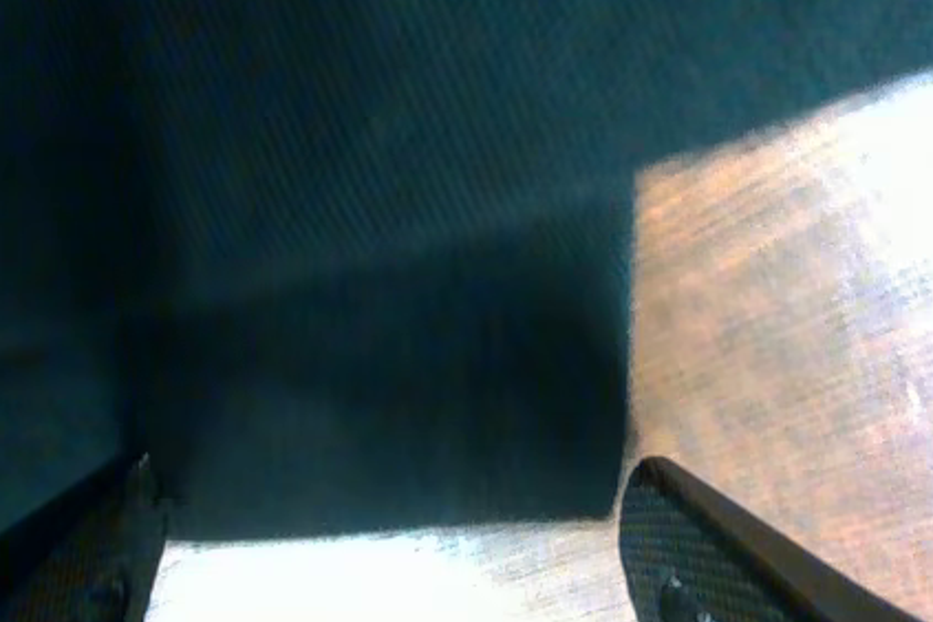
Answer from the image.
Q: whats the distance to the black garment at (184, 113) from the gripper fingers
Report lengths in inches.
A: 2.2in
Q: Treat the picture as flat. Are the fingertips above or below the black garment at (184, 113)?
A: below
